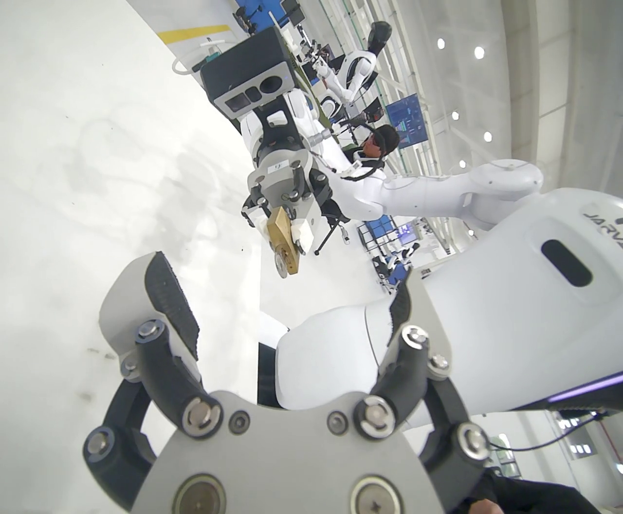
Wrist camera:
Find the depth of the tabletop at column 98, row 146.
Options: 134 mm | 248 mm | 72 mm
248 mm
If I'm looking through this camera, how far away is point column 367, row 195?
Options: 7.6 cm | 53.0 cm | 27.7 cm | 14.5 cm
53.0 cm
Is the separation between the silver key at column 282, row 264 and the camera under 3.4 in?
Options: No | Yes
No
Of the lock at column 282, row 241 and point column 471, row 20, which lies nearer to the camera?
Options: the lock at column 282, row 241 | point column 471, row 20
the lock at column 282, row 241
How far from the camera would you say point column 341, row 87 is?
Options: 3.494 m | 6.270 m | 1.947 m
1.947 m
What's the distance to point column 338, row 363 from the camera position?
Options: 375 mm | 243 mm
375 mm
